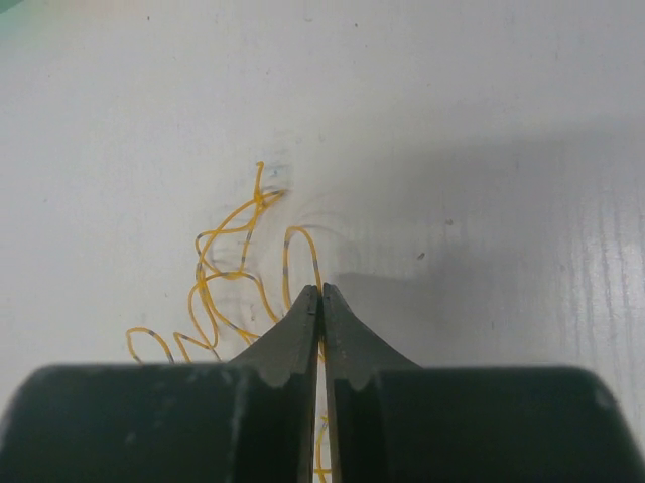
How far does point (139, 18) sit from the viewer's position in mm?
227

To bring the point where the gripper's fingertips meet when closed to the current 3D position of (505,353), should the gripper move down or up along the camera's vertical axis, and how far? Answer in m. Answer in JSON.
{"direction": "down", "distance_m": 0.021}

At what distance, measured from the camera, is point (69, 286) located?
10.06 inches

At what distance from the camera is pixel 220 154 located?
0.200 meters

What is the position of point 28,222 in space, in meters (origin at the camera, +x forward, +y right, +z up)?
(0.277, -0.210, 0.017)

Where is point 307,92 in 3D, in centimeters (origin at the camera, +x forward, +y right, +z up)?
(17.8, -0.7, 7.1)

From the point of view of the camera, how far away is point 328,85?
17.4 cm

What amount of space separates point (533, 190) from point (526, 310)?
0.140 ft

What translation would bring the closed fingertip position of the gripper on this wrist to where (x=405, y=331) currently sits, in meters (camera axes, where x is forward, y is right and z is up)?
(0.008, 0.034, -0.016)

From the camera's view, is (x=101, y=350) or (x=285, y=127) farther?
(x=101, y=350)

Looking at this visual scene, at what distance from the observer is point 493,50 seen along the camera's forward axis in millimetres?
144

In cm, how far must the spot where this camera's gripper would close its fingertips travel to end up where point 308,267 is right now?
3.0

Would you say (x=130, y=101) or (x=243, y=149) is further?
(x=130, y=101)

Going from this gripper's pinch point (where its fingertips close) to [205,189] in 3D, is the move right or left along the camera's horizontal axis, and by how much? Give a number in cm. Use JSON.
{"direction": "left", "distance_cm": 6.0}

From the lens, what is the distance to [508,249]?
141mm

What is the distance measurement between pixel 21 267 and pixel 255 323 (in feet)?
0.678

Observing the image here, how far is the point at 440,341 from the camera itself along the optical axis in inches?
5.97

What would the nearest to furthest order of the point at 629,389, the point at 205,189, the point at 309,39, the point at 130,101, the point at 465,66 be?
the point at 629,389 → the point at 465,66 → the point at 309,39 → the point at 205,189 → the point at 130,101

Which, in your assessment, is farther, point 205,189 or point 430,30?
point 205,189

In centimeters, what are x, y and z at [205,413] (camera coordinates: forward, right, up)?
(3.1, -0.9, -1.3)

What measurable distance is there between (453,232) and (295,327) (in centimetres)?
8.0

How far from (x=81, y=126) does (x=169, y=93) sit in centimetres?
7.9

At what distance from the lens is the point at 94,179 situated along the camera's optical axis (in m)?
0.245

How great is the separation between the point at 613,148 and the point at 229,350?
0.180 metres

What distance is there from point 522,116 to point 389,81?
54mm

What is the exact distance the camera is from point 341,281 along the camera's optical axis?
170mm

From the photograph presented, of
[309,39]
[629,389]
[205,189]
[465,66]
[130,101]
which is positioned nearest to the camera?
[629,389]
